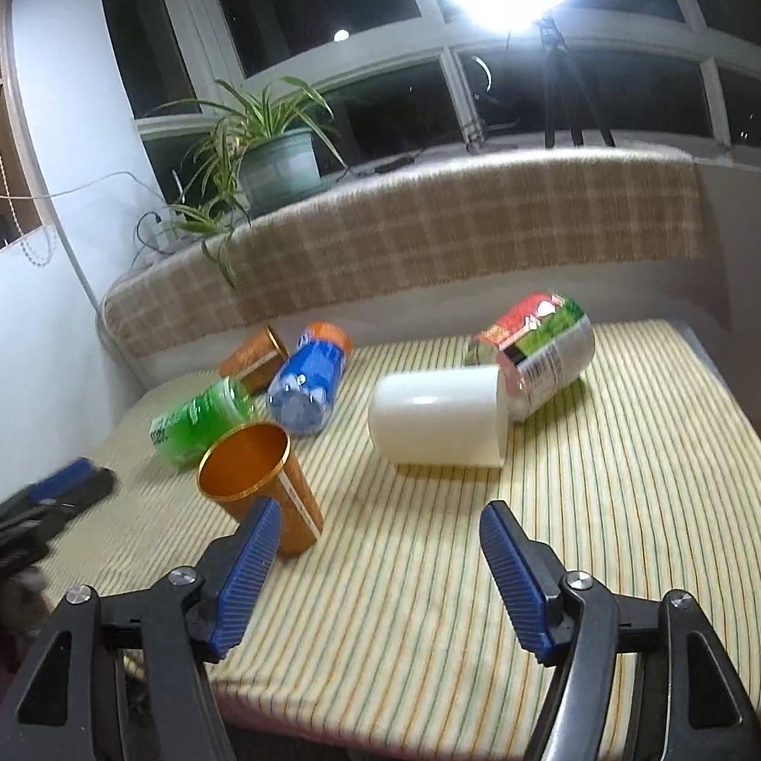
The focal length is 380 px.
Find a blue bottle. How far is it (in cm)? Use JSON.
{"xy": [309, 378], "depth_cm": 33.9}
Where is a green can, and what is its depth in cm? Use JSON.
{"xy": [201, 418], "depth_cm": 35.4}
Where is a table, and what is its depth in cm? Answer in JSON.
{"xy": [620, 529], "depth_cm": 19.3}
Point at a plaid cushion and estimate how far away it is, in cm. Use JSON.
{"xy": [435, 233], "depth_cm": 38.2}
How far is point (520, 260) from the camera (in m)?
0.38
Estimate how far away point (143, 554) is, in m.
0.29
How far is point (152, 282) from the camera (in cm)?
48.5
